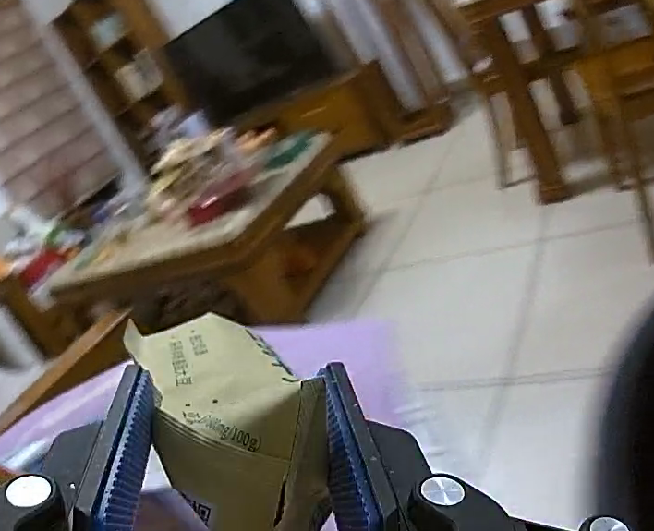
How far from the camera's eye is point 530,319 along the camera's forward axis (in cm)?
153.3

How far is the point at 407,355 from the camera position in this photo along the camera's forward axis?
66.05 inches

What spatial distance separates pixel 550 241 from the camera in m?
1.80

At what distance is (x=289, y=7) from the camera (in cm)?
331.0

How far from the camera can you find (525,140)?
1941 millimetres

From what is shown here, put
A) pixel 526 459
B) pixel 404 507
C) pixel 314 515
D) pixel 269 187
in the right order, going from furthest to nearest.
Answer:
pixel 269 187 > pixel 526 459 > pixel 314 515 > pixel 404 507

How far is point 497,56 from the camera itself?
70.99 inches

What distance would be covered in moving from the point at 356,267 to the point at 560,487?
141.1 cm

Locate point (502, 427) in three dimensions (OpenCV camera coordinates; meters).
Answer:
(0.417, 0.372, 1.262)

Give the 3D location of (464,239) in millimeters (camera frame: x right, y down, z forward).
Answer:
(511, -92, 2088)

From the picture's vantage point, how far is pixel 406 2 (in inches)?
129.74

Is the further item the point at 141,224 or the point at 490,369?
the point at 141,224

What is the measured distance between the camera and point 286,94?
3.68 metres

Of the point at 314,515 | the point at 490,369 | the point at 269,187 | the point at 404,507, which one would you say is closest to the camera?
the point at 404,507

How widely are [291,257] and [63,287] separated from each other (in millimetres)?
1166

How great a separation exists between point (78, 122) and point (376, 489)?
15.688 ft

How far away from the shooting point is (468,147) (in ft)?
9.27

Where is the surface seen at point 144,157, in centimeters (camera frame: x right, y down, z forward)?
(-151.7, -91.2, 458.8)

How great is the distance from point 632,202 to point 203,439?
6.383 ft

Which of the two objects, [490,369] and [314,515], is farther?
[490,369]

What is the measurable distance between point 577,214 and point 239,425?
1955mm

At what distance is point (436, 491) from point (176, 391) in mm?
61

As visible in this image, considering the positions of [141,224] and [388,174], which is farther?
[388,174]
